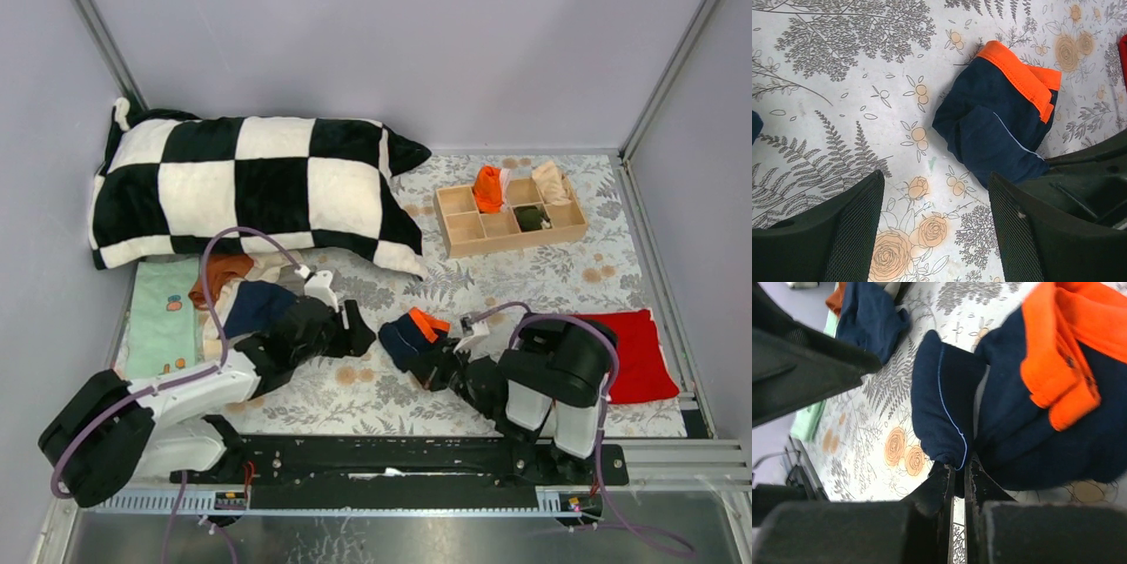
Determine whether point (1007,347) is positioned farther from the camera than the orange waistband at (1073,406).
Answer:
yes
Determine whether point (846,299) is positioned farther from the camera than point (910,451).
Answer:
yes
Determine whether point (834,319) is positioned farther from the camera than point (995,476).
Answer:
yes
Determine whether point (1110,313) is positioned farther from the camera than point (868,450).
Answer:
no
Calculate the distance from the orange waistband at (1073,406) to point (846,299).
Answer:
~36.7 cm
